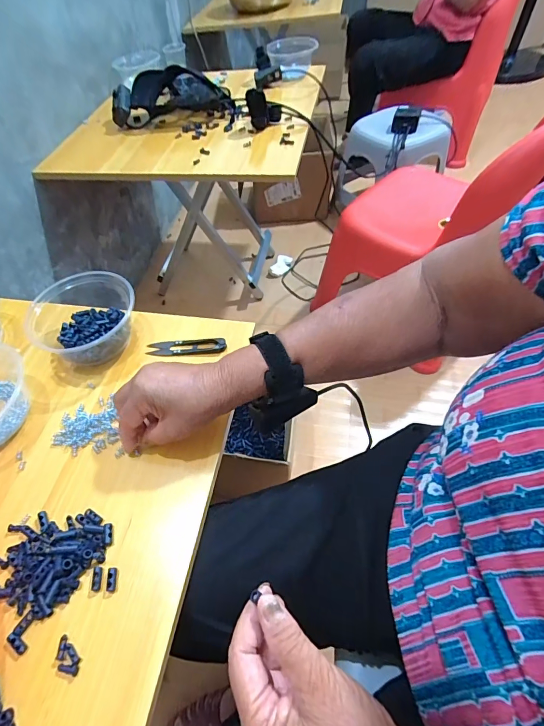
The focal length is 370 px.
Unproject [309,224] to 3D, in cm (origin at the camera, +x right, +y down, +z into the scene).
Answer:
(12.4, -53.7, 152.1)

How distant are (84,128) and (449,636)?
1157mm

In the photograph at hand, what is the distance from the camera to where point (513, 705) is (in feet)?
0.653

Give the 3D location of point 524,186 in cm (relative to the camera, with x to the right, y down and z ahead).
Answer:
(44.0, -31.2, 75.3)

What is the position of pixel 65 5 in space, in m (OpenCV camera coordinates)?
(-0.477, -0.807, 0.827)

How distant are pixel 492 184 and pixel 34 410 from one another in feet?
2.755

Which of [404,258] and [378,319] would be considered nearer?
[378,319]

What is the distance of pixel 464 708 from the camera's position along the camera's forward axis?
22.4 centimetres

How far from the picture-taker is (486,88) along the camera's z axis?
5.359 ft

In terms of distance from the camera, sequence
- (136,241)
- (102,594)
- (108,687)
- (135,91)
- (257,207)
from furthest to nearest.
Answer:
1. (257,207)
2. (136,241)
3. (135,91)
4. (102,594)
5. (108,687)

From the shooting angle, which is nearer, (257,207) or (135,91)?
(135,91)

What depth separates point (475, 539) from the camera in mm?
217

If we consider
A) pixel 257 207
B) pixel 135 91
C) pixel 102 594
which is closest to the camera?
pixel 102 594

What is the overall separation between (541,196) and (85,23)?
116.3 centimetres

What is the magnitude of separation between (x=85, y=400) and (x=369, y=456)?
33.0 centimetres

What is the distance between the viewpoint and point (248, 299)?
1.261 metres

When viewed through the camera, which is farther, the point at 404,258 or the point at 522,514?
the point at 404,258

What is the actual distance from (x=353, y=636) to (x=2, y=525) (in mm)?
350

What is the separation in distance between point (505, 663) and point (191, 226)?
1056mm

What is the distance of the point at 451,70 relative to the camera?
151.3 cm

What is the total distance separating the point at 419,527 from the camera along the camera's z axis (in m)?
0.276

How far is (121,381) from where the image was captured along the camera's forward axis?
439mm

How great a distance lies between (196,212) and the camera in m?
1.009
